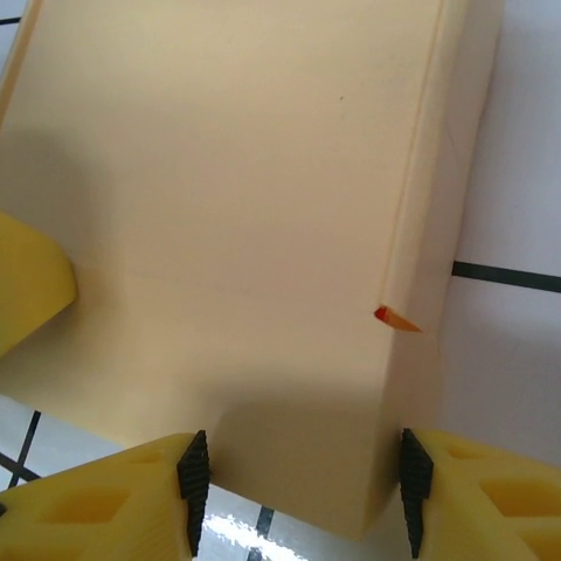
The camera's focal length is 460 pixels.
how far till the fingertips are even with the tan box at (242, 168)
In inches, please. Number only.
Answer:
1.6
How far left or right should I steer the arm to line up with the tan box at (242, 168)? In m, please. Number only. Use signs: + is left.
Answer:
0.014
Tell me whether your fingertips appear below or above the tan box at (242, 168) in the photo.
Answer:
below
